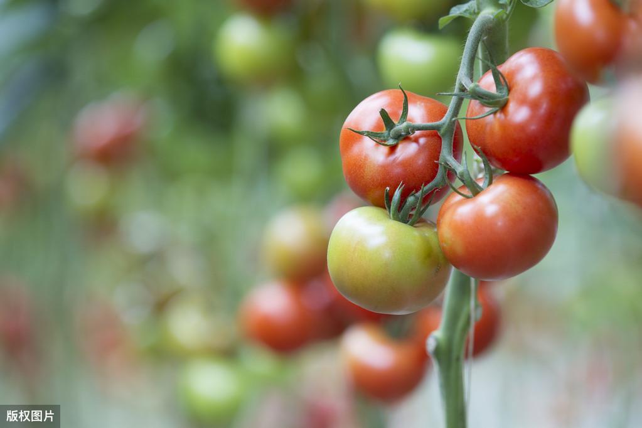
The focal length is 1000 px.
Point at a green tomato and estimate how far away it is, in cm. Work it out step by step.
Position in the image: (386, 262)
Edges: (330, 238), (444, 286)
Size in the image = sqrt((444 - 330)^2 + (286 - 238)^2) = 124 px
True size ≈ 7.1 cm
Depth = focal length * true size / size in the image = 1000 * 7.1 / 124 = 57.3 cm
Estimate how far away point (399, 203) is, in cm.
58.2
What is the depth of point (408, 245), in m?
0.570
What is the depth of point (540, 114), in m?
0.540
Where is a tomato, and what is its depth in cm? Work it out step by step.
Position in the image: (529, 113)
Edges: (501, 168), (558, 54)
Size in the image = sqrt((558 - 501)^2 + (168 - 54)^2) = 127 px
True size ≈ 7.0 cm
Depth = focal length * true size / size in the image = 1000 * 7.0 / 127 = 55.1 cm
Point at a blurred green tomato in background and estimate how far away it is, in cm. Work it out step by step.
Position in the image: (595, 145)
Edges: (592, 101), (599, 190)
Size in the image = sqrt((599 - 592)^2 + (190 - 101)^2) = 89 px
True size ≈ 4.4 cm
Depth = focal length * true size / size in the image = 1000 * 4.4 / 89 = 49.4 cm
